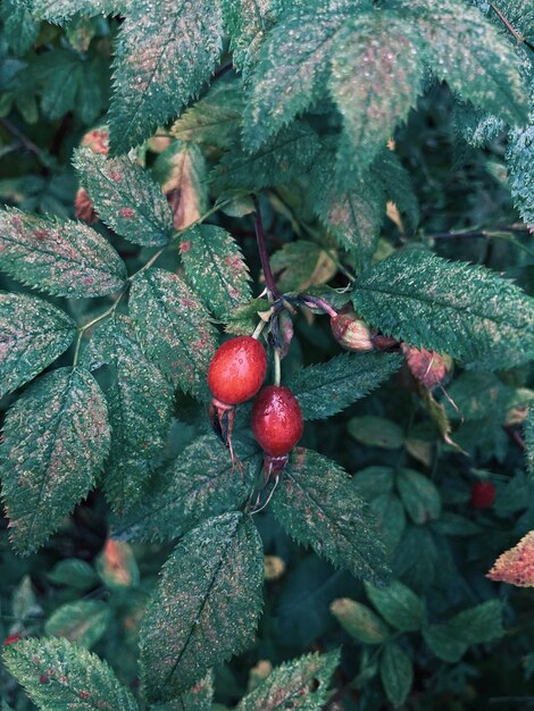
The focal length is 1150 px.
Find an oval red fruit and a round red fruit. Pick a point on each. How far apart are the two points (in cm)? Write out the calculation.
Oval red fruit: at (238, 370), depth ≈ 27.8 cm
Round red fruit: at (276, 420), depth ≈ 28.4 cm
Offset in the image plane ≈ 1.6 cm
Depth offset = 28.4 - 27.8 = 0.6 cm
Distance = √(offset in the image plane² + depth offset²) = √(1.6² + 0.6²) = 1.7 cm
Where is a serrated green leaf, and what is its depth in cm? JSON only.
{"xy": [130, 409], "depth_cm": 29.3}
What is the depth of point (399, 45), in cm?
25.9
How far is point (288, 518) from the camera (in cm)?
29.8
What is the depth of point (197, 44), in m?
0.283
